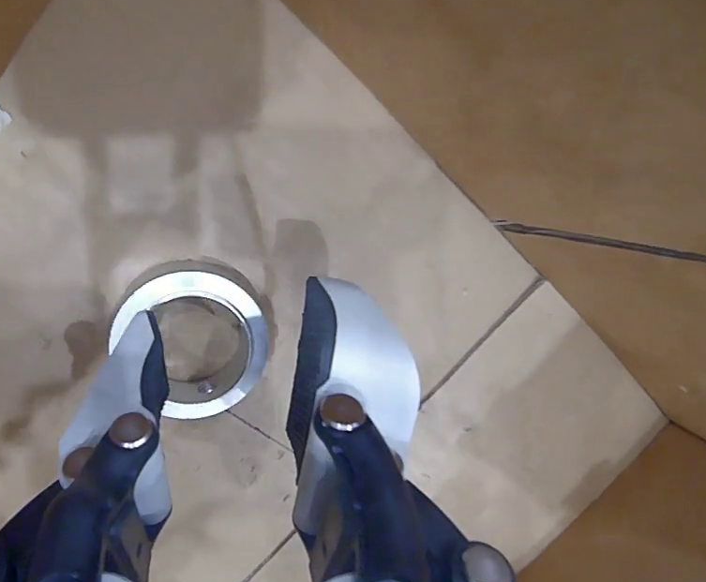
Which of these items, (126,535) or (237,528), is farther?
(237,528)

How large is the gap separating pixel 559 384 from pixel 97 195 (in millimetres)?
200

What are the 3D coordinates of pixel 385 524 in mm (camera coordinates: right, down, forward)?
(5, 37, 72)

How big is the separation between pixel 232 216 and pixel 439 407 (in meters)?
0.116

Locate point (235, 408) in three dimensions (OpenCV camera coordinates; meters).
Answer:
(-0.044, 0.046, 0.165)

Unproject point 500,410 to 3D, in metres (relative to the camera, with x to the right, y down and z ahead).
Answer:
(0.060, 0.053, 0.209)

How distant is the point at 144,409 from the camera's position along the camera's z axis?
86 mm

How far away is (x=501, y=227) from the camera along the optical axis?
17.9 cm

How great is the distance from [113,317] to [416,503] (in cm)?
10.9

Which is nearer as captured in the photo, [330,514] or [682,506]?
[330,514]

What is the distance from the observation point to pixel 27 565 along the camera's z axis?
61 mm

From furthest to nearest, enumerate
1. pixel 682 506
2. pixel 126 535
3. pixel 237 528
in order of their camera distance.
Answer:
pixel 682 506
pixel 237 528
pixel 126 535

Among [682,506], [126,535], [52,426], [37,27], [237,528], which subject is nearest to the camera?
[126,535]

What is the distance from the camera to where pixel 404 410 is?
97 mm

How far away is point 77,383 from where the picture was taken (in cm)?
14.1

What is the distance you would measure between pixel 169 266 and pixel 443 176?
0.326 feet

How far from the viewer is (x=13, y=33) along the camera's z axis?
0.100 m

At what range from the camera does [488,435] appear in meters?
0.211

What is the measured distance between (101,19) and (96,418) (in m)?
0.109

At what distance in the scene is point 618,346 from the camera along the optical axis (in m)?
0.202

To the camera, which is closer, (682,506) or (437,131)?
(437,131)

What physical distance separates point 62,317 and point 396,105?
0.127 meters

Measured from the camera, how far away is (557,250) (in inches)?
6.47
